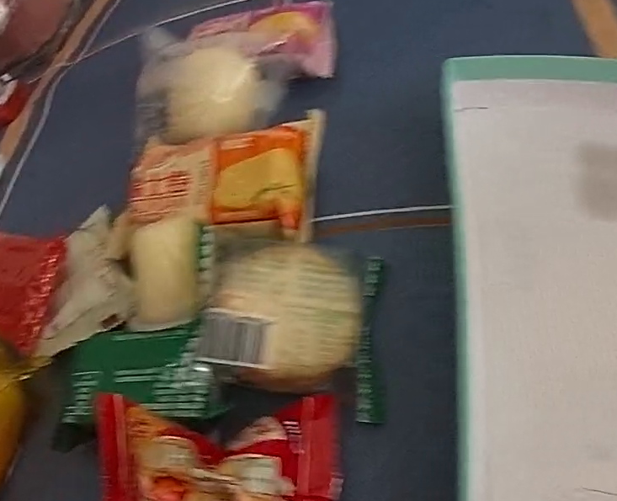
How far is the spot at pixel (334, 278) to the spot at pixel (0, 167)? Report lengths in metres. 0.306 m.
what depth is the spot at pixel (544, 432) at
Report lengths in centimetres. 15.4 cm.
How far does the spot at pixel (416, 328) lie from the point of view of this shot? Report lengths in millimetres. 189 mm.
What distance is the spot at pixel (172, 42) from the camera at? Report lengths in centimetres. 27.3 cm.
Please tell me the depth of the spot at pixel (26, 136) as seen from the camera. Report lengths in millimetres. 369 mm.
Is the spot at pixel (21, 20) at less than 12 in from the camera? No.
